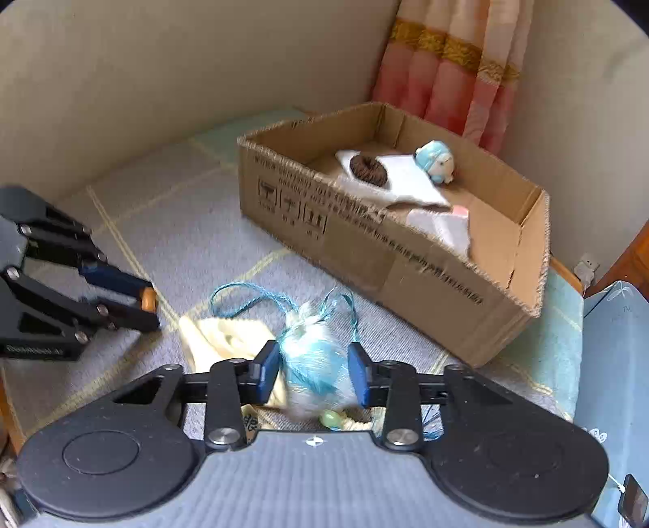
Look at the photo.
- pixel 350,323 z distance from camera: 8.6 inches
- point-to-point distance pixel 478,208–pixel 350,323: 9.5 inches
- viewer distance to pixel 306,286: 9.3 inches
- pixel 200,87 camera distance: 13.6 inches
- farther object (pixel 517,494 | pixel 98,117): pixel 98,117
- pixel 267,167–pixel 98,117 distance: 10.1 inches
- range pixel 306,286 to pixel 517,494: 8.3 inches
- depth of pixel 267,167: 8.6 inches
